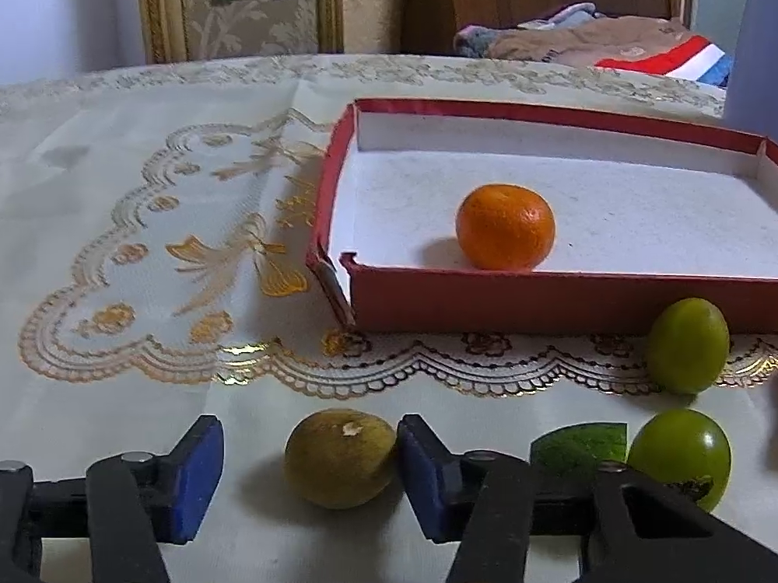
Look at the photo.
Prompt: If this image were projected onto a see-through screen, is the small orange at (507, 230) on the left or right for viewers on the projector's side?
Response: right

Prompt: Drawing a vertical divider line midway between the dull yellow-green citrus fruit at (338, 454) and the small orange at (507, 230), which side of it is the dull yellow-green citrus fruit at (338, 454) on, left or right?
Response: left

Prompt: With y pointing up, when moving the mouse from the small orange at (507, 230) to the dull yellow-green citrus fruit at (338, 454), is the vertical offset negative or positive?
Response: negative

